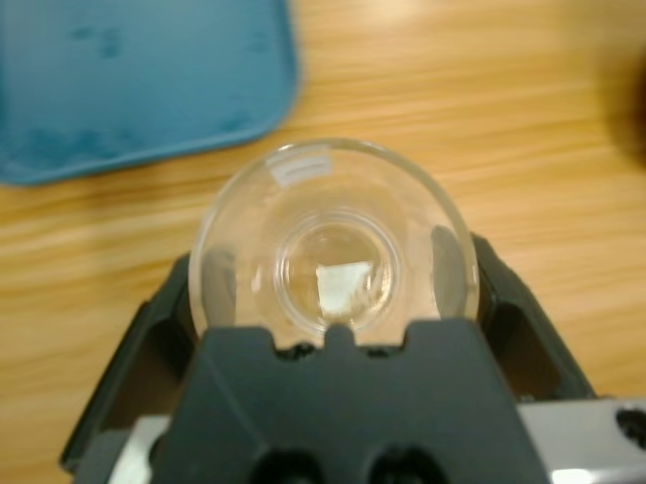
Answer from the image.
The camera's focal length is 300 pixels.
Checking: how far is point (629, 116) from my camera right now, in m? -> 0.169 meters.
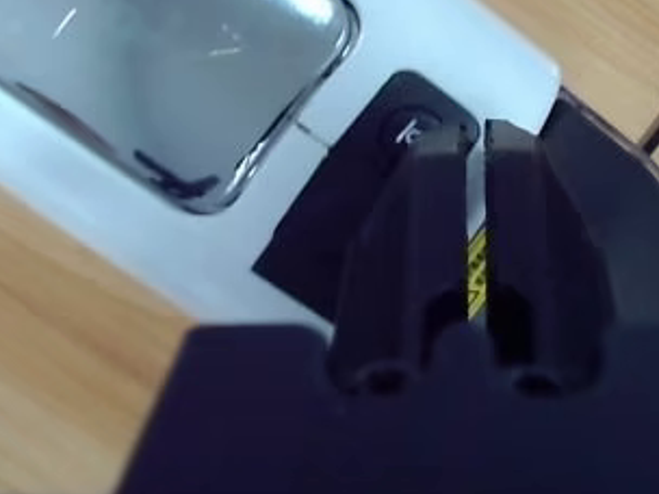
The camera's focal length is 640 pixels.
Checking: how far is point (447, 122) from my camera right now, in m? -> 0.118 meters.
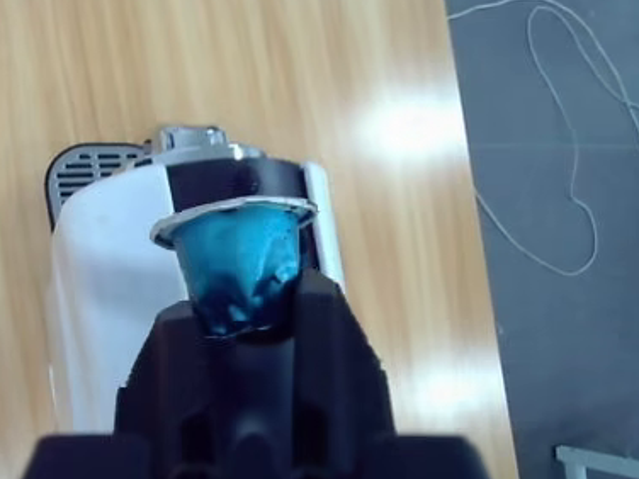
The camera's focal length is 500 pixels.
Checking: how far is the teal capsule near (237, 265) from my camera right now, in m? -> 0.101 meters.
